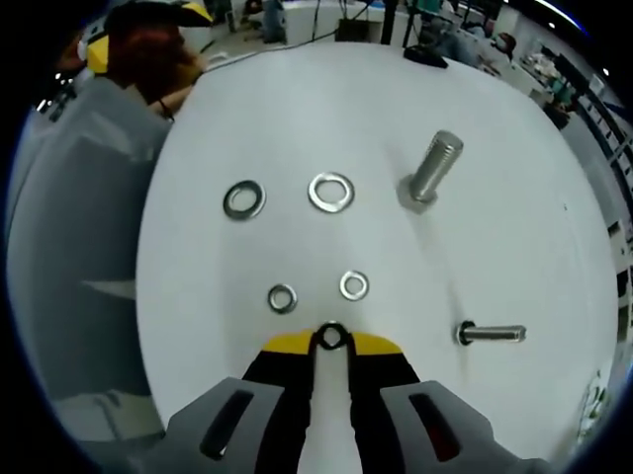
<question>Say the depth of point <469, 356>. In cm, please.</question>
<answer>11.0 centimeters</answer>
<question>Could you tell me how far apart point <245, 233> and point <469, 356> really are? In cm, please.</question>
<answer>19.0 centimeters</answer>
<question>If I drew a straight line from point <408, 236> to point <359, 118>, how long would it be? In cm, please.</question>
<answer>13.3 centimeters</answer>
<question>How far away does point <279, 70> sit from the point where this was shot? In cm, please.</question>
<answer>23.8 centimeters</answer>
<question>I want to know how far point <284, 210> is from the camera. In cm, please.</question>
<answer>14.9 centimeters</answer>
